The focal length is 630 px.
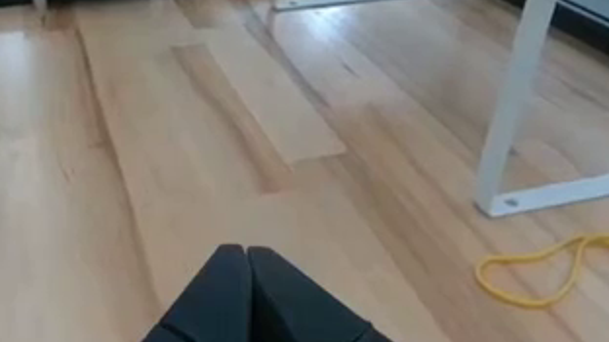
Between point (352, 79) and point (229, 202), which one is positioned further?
point (352, 79)

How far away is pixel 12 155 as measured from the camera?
1.168 feet

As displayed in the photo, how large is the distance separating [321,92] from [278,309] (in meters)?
0.377

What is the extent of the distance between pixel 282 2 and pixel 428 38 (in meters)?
0.137

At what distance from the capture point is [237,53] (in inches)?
19.36

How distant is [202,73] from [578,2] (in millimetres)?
325

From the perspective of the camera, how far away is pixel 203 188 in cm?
34.6

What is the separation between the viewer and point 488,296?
301mm

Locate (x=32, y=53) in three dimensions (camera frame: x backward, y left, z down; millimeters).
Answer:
(-468, 213, -92)

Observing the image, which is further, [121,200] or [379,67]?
[379,67]

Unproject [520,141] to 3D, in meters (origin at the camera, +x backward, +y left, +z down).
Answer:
(-0.414, -0.129, -0.018)

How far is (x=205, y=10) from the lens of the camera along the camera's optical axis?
0.561 metres

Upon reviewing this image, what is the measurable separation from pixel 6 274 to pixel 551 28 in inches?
19.02

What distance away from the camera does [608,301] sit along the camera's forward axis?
30.5cm

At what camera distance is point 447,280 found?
306 mm

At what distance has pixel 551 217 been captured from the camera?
35.3cm

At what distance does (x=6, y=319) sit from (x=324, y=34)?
360 millimetres

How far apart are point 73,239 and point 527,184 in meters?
0.249

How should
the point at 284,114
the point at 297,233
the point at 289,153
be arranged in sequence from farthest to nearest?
the point at 284,114 → the point at 289,153 → the point at 297,233

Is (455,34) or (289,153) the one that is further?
(455,34)

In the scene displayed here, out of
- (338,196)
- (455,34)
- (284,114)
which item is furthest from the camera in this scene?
(455,34)

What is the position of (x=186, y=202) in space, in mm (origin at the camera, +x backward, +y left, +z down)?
(-335, 64, 17)

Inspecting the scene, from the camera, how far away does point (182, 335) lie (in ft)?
0.232
